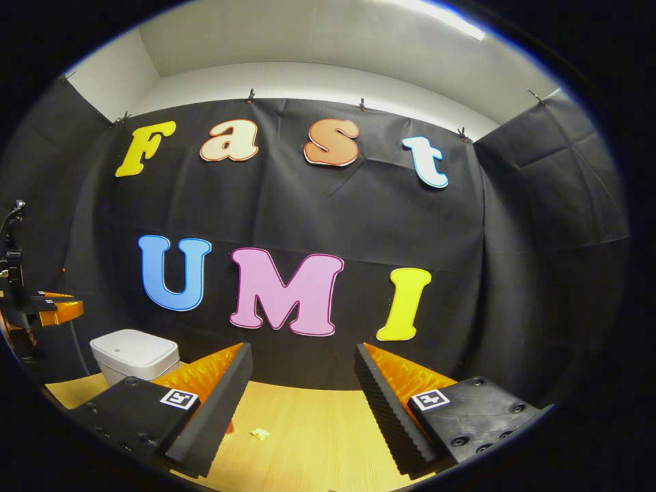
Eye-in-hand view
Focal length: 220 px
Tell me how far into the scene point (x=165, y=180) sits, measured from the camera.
The depth of point (x=165, y=180) is 0.61 metres.
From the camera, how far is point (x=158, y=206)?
The distance from the camera to point (x=158, y=206) is 0.60 metres.
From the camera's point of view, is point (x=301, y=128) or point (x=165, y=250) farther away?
Between point (x=165, y=250) and point (x=301, y=128), the greater distance from the camera belongs to point (x=301, y=128).
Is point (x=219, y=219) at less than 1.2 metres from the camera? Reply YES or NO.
YES.
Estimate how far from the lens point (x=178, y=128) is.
The depth of point (x=178, y=128) is 0.64 metres.
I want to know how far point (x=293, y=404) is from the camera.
Point (x=293, y=404) appears at a camera distance of 0.57 metres.
